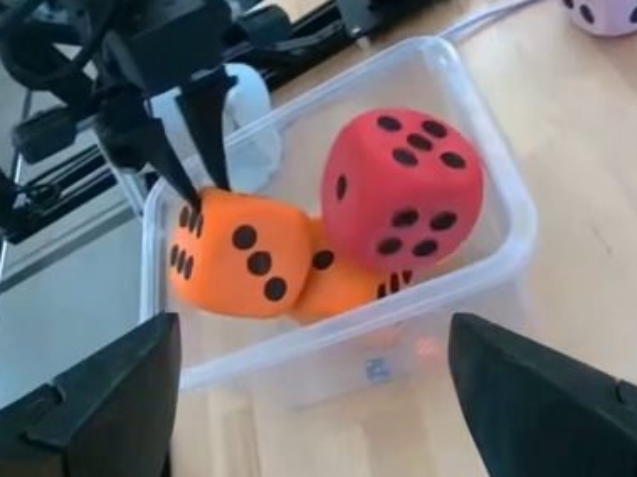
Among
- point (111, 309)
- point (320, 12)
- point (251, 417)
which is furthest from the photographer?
point (111, 309)

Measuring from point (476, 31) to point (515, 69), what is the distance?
0.07m

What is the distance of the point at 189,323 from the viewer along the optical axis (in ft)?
1.83

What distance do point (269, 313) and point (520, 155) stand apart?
9.75 inches

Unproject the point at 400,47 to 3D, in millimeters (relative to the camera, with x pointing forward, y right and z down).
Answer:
(396, 57, -135)

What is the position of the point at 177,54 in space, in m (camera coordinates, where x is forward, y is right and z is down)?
(0.281, -0.074, -0.096)

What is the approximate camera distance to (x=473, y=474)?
1.211 ft

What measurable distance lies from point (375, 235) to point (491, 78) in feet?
0.90

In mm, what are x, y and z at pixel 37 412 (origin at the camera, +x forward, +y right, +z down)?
(63, -34, 21)

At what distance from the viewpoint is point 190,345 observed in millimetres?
543

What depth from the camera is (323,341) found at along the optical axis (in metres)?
0.29

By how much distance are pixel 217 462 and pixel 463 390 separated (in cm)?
41.0

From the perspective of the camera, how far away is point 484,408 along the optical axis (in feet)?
0.31

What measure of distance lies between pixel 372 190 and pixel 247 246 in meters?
0.10

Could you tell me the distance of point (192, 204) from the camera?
36.3 cm

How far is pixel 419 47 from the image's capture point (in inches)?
15.19

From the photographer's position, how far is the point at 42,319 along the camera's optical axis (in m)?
2.09

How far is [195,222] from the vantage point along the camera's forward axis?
1.198 ft

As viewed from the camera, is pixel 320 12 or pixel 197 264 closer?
pixel 197 264

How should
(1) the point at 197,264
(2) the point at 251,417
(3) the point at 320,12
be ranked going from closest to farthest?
(1) the point at 197,264 → (2) the point at 251,417 → (3) the point at 320,12

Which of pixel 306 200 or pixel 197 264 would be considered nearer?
pixel 197 264

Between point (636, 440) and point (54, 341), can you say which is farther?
point (54, 341)

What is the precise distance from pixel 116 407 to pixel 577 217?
1.355ft
